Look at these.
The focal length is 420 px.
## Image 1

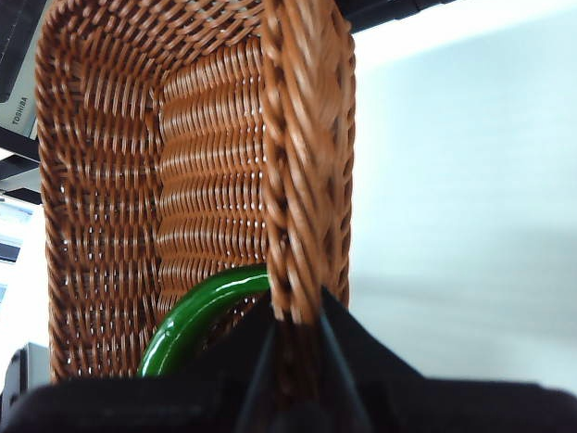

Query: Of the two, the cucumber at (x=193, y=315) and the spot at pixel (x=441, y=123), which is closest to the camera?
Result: Should be the cucumber at (x=193, y=315).
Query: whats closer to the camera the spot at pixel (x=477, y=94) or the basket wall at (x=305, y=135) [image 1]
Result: Looks like the basket wall at (x=305, y=135).
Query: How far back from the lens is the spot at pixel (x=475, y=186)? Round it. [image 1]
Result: Close to 31 centimetres.
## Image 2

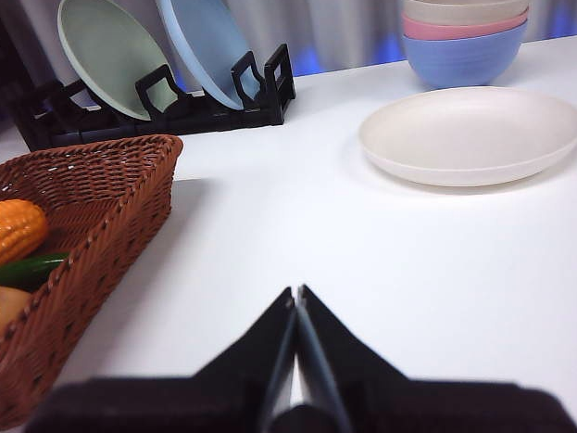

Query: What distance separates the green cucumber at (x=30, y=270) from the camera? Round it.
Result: I'd say 31 centimetres.
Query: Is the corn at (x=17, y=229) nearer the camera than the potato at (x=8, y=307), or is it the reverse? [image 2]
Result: The potato is closer to the camera.
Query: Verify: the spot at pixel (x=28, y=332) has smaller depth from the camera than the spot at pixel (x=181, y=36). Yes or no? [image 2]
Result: yes
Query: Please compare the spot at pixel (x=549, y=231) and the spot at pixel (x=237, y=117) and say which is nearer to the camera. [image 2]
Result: The nearer one is the spot at pixel (x=549, y=231).
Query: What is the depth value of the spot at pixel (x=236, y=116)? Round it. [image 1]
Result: Around 22 centimetres.
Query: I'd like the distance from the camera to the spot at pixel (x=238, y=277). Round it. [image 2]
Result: 32 centimetres or so.
